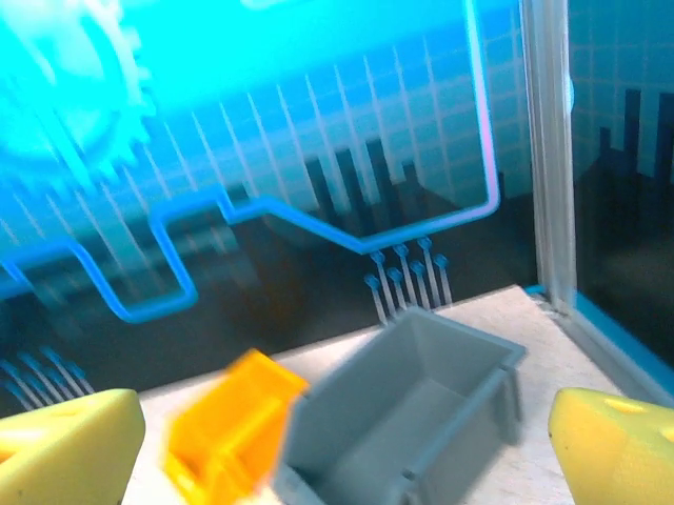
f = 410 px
<question>Taking point (647,36) as the reference, how far behind it is point (534,260) in depth (m)? Format: JSON</question>
<answer>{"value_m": 0.278}</answer>
<question>Report the depth value at point (150,47). Use m. Format: JSON</question>
<answer>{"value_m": 0.483}</answer>
<question>Let me know the depth of point (429,37). Use m. Format: JSON</question>
<answer>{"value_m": 0.504}</answer>
